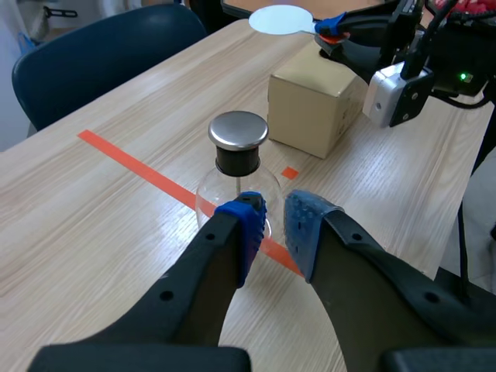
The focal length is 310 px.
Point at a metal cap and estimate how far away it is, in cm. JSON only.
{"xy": [236, 131], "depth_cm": 24.6}
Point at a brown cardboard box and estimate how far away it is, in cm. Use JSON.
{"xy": [315, 93], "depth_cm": 37.7}
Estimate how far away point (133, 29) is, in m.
0.636
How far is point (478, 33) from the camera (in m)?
0.233
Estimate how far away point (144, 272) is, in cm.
33.4
